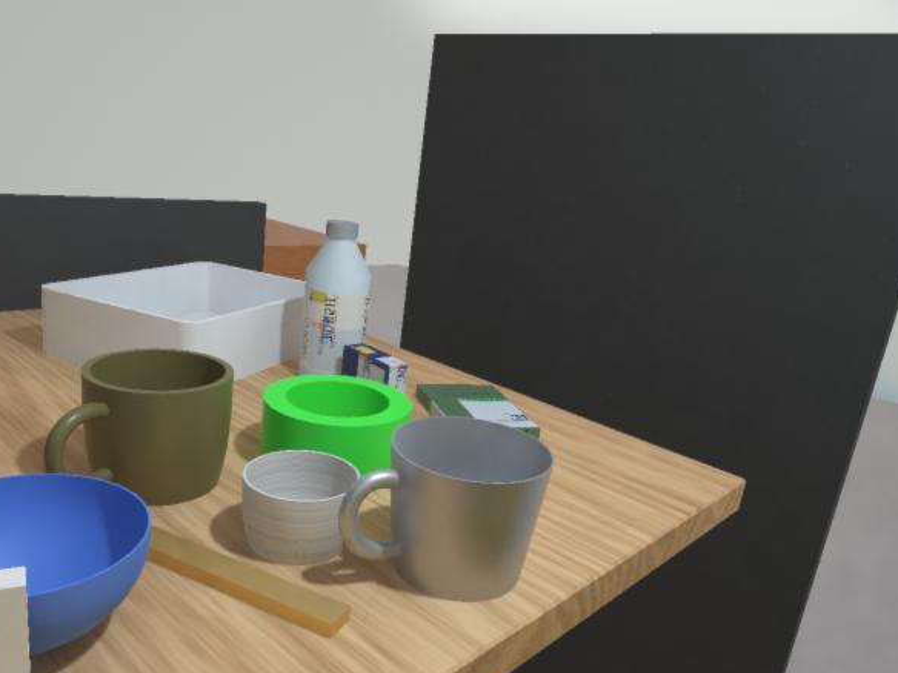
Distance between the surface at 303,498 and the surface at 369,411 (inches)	4.9
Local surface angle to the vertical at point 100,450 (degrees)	5
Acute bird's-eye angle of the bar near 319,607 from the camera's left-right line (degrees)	24
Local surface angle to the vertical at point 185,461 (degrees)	5
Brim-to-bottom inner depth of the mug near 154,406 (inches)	2.9
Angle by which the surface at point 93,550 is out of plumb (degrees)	41
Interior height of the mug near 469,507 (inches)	2.7
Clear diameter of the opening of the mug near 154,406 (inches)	3.2
